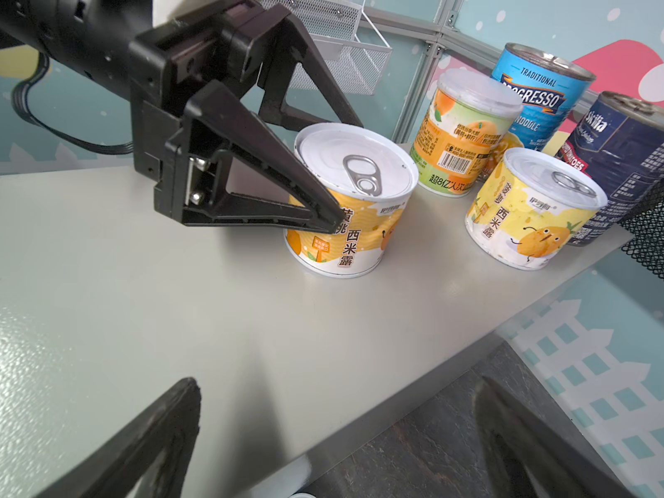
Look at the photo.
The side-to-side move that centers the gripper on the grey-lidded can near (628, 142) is 22.4cm to the right.
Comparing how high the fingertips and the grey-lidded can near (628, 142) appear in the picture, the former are lower.
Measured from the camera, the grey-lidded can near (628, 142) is 21.0cm away.
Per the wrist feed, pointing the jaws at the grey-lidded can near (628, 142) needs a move up.
